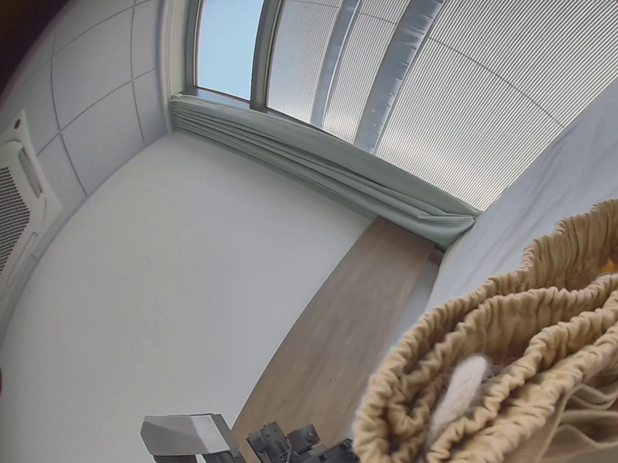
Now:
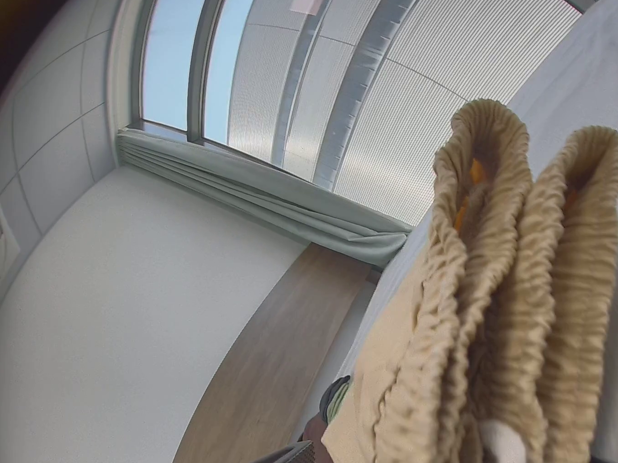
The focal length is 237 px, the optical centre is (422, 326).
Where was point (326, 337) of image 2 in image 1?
[394, 306]
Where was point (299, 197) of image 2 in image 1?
[374, 173]
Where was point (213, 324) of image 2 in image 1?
[284, 286]
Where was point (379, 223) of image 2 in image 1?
[447, 204]
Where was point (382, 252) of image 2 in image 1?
[449, 232]
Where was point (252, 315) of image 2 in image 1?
[325, 281]
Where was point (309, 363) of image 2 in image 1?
[379, 329]
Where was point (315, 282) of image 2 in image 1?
[383, 255]
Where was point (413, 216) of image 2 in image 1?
[481, 201]
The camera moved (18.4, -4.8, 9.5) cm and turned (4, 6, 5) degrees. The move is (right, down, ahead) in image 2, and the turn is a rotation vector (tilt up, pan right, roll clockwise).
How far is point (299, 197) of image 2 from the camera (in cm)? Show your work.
In image 1: (374, 173)
Lens distortion: too large to triangulate
Estimated depth ≈ 102.8 cm
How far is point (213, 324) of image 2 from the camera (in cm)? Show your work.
In image 1: (284, 286)
Lens distortion: too large to triangulate
Estimated depth ≈ 85.6 cm
